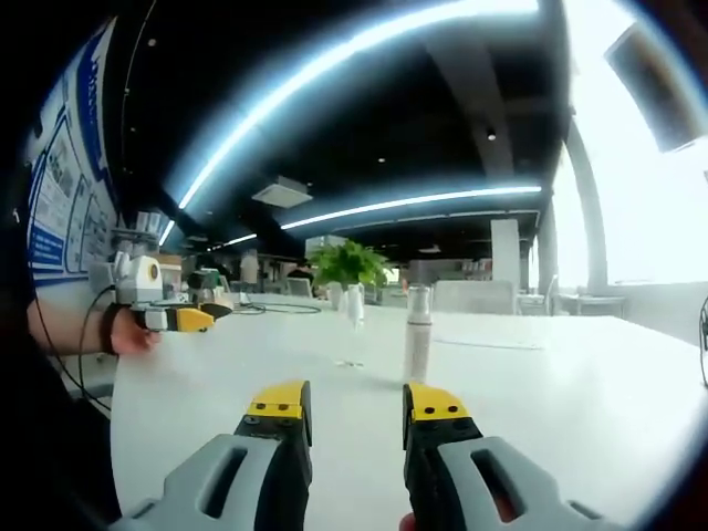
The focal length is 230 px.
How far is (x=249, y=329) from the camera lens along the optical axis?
1.715 feet

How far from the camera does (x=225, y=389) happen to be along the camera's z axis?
202 millimetres

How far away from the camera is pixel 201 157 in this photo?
265.5 centimetres

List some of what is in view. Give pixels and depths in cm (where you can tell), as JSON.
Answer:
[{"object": "potted plant", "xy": [351, 266], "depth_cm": 96.6}, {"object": "clear bottle", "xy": [354, 319]}, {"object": "tinted bottle", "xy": [417, 334], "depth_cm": 25.3}]

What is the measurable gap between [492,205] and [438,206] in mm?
1167

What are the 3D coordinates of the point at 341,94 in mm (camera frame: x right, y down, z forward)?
(-241, -1901, 1959)

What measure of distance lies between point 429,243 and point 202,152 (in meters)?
5.088

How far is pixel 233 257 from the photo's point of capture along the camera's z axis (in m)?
5.323

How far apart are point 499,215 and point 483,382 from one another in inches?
212.49

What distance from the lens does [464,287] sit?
46.06 inches

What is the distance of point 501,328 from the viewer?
62.7 cm

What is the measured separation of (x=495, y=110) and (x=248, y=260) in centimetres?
570.2

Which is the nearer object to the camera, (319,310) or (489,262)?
(319,310)

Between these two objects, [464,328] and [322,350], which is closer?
[322,350]

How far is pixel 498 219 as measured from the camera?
15.517 ft

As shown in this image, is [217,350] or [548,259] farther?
[548,259]

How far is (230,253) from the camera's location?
534.3 cm

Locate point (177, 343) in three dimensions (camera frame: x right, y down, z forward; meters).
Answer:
(-0.333, 0.125, 0.308)
